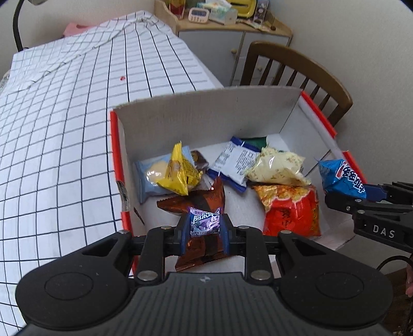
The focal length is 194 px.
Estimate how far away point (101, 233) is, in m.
0.223
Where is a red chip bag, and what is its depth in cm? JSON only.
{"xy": [292, 209], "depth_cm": 20.7}
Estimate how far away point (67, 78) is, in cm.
38.8
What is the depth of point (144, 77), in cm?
40.0
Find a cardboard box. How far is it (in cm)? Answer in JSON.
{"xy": [196, 113], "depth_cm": 24.6}
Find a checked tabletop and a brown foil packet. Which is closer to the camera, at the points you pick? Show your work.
Checked tabletop: at (65, 135), depth: about 29.5 cm
Brown foil packet: at (204, 200), depth: about 20.3 cm
Depths: 20.3 < 29.5
Answer: brown foil packet
